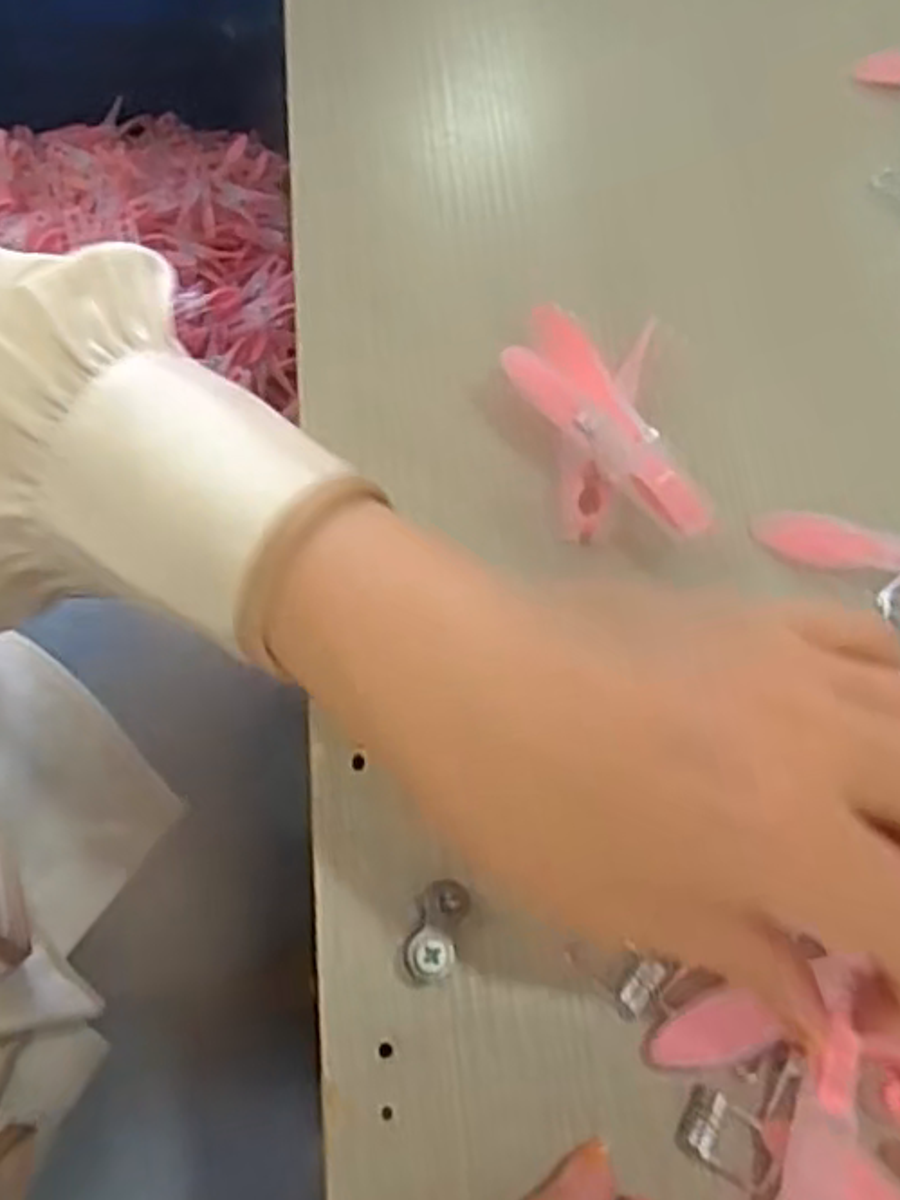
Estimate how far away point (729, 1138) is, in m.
0.253
